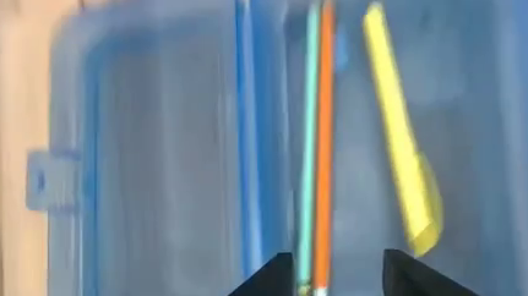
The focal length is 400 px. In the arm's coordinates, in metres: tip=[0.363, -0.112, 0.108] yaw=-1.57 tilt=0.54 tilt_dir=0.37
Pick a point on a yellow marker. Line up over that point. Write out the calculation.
Yellow marker: pixel (420, 207)
Going straight down, the gripper lands at: (362, 263)
Error right in the picture ≈ 0.032 m
Error up in the picture ≈ 0.029 m
Picture right, in the arm's axes = (cos(yaw), sin(yaw)) = (cos(-1.57), sin(-1.57)) = (0.001, -1.000)
Picture up, in the arm's axes = (-sin(yaw), cos(yaw)) = (1.000, 0.001)
Move = error right × picture right + error up × picture up = 0.032 × (0.001, -1.000) + 0.029 × (1.000, 0.001) = (0.029, -0.032) m
Target = tip + move = (0.363, -0.112) + (0.029, -0.032) = (0.392, -0.144) m
Distance to move = √(0.029² + (-0.032)²) = 0.043 m
Lined up before the move (within 0.02 m)? 0.043 ≥ 0.02, so no
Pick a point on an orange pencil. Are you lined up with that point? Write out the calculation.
Orange pencil: pixel (322, 257)
Going straight down, the gripper lands at: (362, 263)
Error right in the picture ≈ -0.021 m
Error up in the picture ≈ 0.004 m
Picture right, in the arm's axes = (cos(yaw), sin(yaw)) = (cos(-1.57), sin(-1.57)) = (0.001, -1.000)
Picture up, in the arm's axes = (-sin(yaw), cos(yaw)) = (1.000, 0.001)
Move = error right × picture right + error up × picture up = -0.021 × (0.001, -1.000) + 0.004 × (1.000, 0.001) = (0.004, 0.021) m
Target = tip + move = (0.363, -0.112) + (0.004, 0.021) = (0.367, -0.091) m
Distance to move = √(0.004² + 0.021²) = 0.021 m
Lined up (within 0.02 m)? 0.021 ≥ 0.02, so no
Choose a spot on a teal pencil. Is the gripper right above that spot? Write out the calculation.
Teal pencil: pixel (314, 16)
Going straight down, the gripper lands at: (362, 263)
Error right in the picture ≈ -0.024 m
Error up in the picture ≈ 0.145 m
Picture right, in the arm's axes = (cos(yaw), sin(yaw)) = (cos(-1.57), sin(-1.57)) = (0.001, -1.000)
Picture up, in the arm's axes = (-sin(yaw), cos(yaw)) = (1.000, 0.001)
Move = error right × picture right + error up × picture up = -0.024 × (0.001, -1.000) + 0.145 × (1.000, 0.001) = (0.145, 0.024) m
Target = tip + move = (0.363, -0.112) + (0.145, 0.024) = (0.508, -0.088) m
Distance to move = √(0.145² + 0.024²) = 0.147 m
Lined up (within 0.02 m)? 0.147 ≥ 0.02, so no
